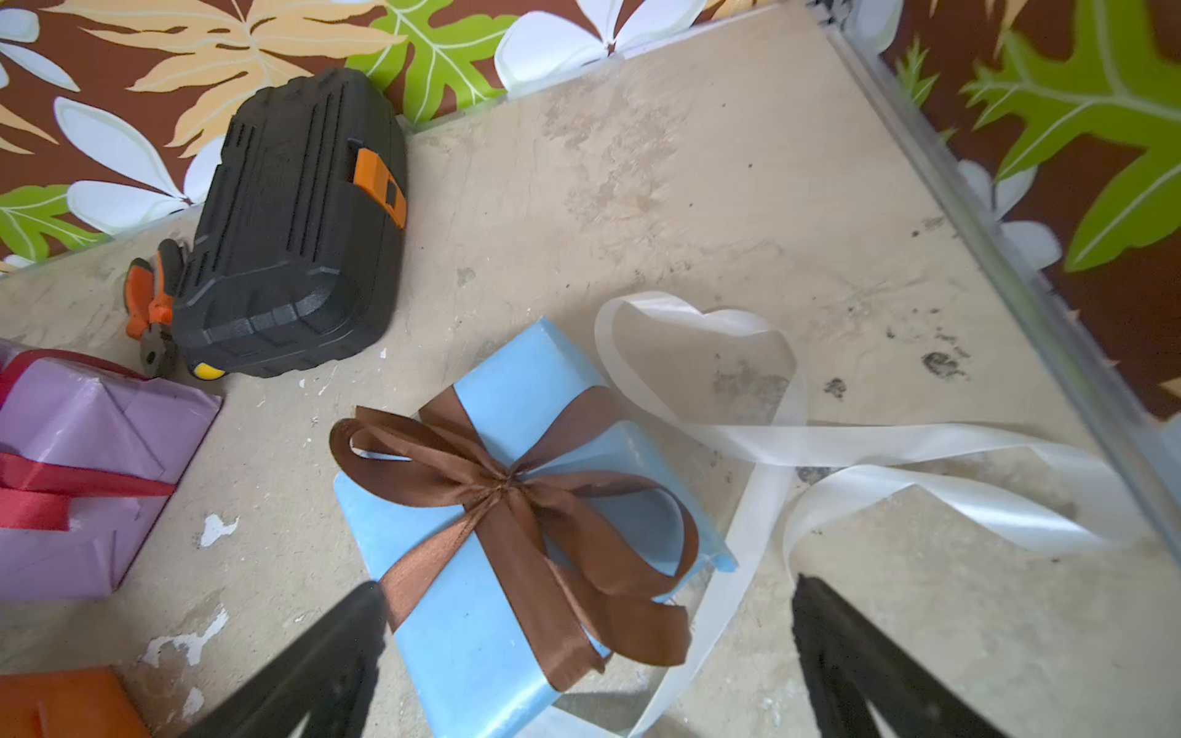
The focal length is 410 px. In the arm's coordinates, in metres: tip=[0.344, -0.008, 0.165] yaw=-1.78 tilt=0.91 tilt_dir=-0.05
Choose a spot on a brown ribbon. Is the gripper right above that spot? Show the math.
Brown ribbon: at (596, 595)
Spot straight below the gripper: (623, 593)
Gap right in the image: about -0.012 m
Gap up in the image: about -0.002 m
Image right, in the arm's axes = (cos(yaw), sin(yaw)) = (cos(-1.78), sin(-1.78)) = (-0.208, -0.978)
Image up, in the arm's axes = (-sin(yaw), cos(yaw)) = (0.978, -0.208)
Move = gap right * image right + gap up * image up = -0.012 * (-0.208, -0.978) + (-0.002) * (0.978, -0.208) = (0.001, 0.012) m
Goal = tip + move = (0.344, -0.008) + (0.001, 0.012) = (0.345, 0.004) m
Distance to move = sqrt(0.001^2 + 0.012^2) = 0.012 m
Lined up (within 0.02 m)? 0.012 < 0.02, so yes
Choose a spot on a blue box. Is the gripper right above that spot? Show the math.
Blue box: at (481, 685)
Spot straight below the gripper: (623, 593)
Gap right in the image: about -0.058 m
Gap up in the image: about -0.031 m
Image right, in the arm's axes = (cos(yaw), sin(yaw)) = (cos(-1.78), sin(-1.78)) = (-0.208, -0.978)
Image up, in the arm's axes = (-sin(yaw), cos(yaw)) = (0.978, -0.208)
Move = gap right * image right + gap up * image up = -0.058 * (-0.208, -0.978) + (-0.031) * (0.978, -0.208) = (-0.018, 0.063) m
Goal = tip + move = (0.344, -0.008) + (-0.018, 0.063) = (0.326, 0.055) m
Distance to move = sqrt((-0.018)^2 + 0.063^2) = 0.066 m
Lined up (within 0.02 m)? 0.066 >= 0.02, so no
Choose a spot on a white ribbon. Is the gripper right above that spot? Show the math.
White ribbon: at (789, 444)
Spot straight below the gripper: (623, 593)
Gap right in the image: about 0.088 m
Gap up in the image: about 0.071 m
Image right, in the arm's axes = (cos(yaw), sin(yaw)) = (cos(-1.78), sin(-1.78)) = (-0.208, -0.978)
Image up, in the arm's axes = (-sin(yaw), cos(yaw)) = (0.978, -0.208)
Move = gap right * image right + gap up * image up = 0.088 * (-0.208, -0.978) + 0.071 * (0.978, -0.208) = (0.051, -0.101) m
Goal = tip + move = (0.344, -0.008) + (0.051, -0.101) = (0.395, -0.109) m
Distance to move = sqrt(0.051^2 + (-0.101)^2) = 0.113 m
Lined up (within 0.02 m)? 0.113 >= 0.02, so no
